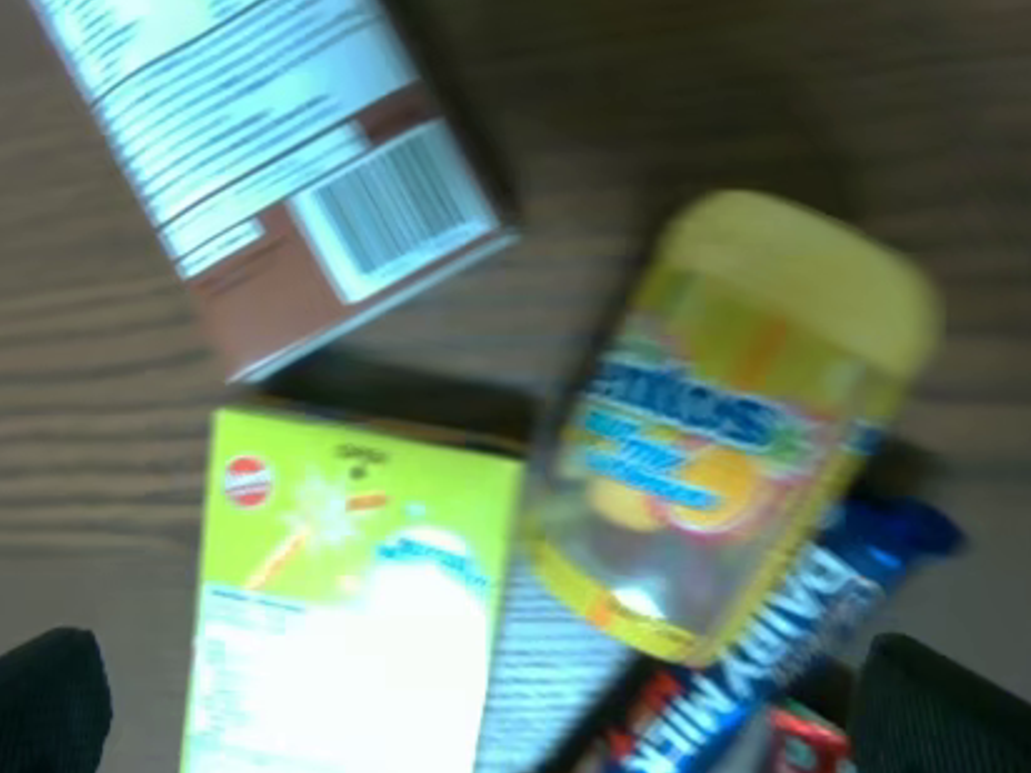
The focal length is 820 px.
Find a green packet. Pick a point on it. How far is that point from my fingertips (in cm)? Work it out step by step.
Where the fingertips would meet: pixel (464, 674), depth: about 9.5 cm
Green packet: pixel (356, 509), depth: about 20.2 cm
Forward = object depth - fingertip depth = 20.2 - 9.5 = 10.7 cm
Right of the fingertips: about -2.8 cm
Down from the fingertips: about -0.3 cm
Distance = sqrt(forward^2 + right^2 + down^2) = sqrt(10.7^2 + (-2.8)^2 + (-0.3)^2) = 11.1 cm
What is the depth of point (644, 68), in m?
0.204
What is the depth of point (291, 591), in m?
0.206
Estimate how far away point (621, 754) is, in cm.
20.3
